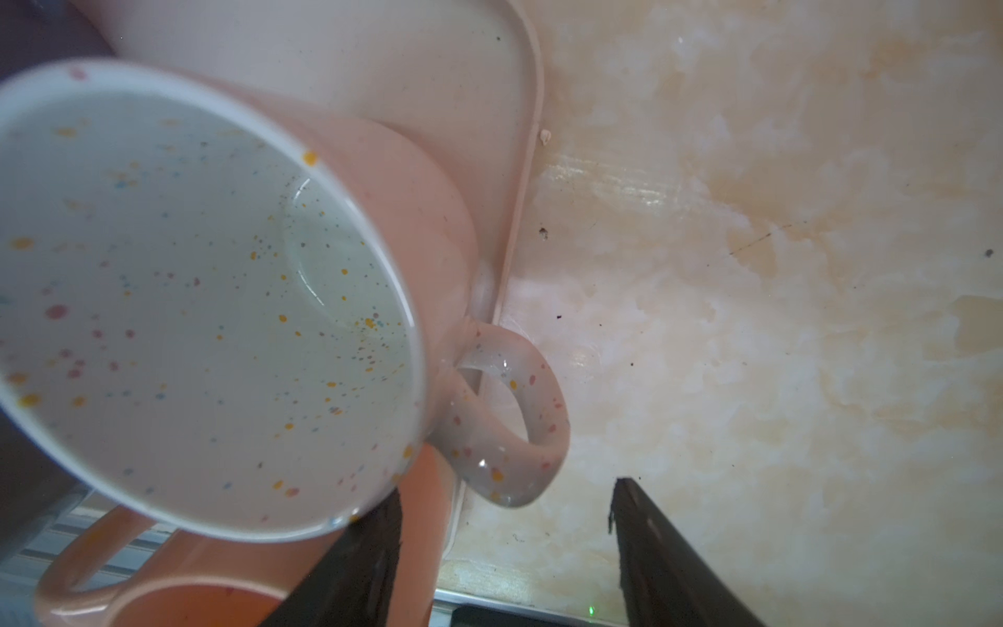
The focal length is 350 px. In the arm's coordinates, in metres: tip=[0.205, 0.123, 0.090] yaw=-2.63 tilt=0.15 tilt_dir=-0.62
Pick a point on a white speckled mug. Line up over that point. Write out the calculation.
White speckled mug: at (154, 299)
Spot straight below the gripper: (513, 355)
Offset right in the picture ~ -0.092 m
Offset up in the picture ~ 0.049 m
Picture right, in the arm's axes = (cos(yaw), sin(yaw)) = (cos(-2.63), sin(-2.63)) = (-0.872, -0.490)
Picture up, in the arm's axes = (-sin(yaw), cos(yaw)) = (0.490, -0.872)
Move = offset right * picture right + offset up * picture up = -0.092 * (-0.872, -0.490) + 0.049 * (0.490, -0.872) = (0.104, 0.002) m
Goal = tip + move = (0.205, 0.123) + (0.104, 0.002) = (0.309, 0.125) m
Length of the move = sqrt(0.104**2 + 0.002**2) = 0.104 m
Already lined up (within 0.02 m)? 0.104 >= 0.02, so no
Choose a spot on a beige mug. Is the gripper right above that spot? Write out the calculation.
Beige mug: at (207, 582)
Spot straight below the gripper: (513, 355)
Offset right in the picture ~ -0.072 m
Offset up in the picture ~ -0.011 m
Picture right, in the arm's axes = (cos(yaw), sin(yaw)) = (cos(-2.63), sin(-2.63)) = (-0.872, -0.490)
Picture up, in the arm's axes = (-sin(yaw), cos(yaw)) = (0.490, -0.872)
Move = offset right * picture right + offset up * picture up = -0.072 * (-0.872, -0.490) + (-0.011) * (0.490, -0.872) = (0.057, 0.045) m
Goal = tip + move = (0.205, 0.123) + (0.057, 0.045) = (0.262, 0.168) m
Length of the move = sqrt(0.057**2 + 0.045**2) = 0.073 m
Lined up (within 0.02 m)? 0.073 >= 0.02, so no
